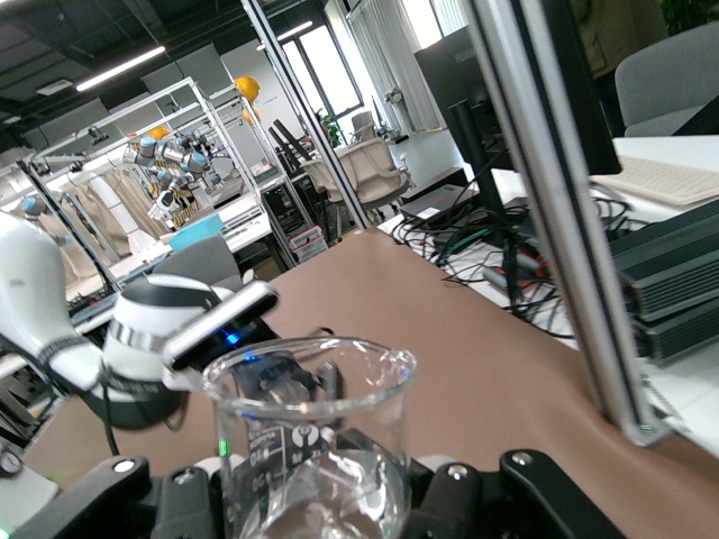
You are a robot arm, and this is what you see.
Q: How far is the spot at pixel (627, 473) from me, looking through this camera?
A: 16.7 inches
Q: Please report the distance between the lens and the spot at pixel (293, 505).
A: 3.7 inches
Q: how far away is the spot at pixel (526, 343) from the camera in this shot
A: 25.8 inches
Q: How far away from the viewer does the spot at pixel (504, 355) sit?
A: 25.8 inches
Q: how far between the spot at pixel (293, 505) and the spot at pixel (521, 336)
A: 25.3 inches
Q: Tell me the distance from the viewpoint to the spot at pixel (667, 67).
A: 58.1 inches
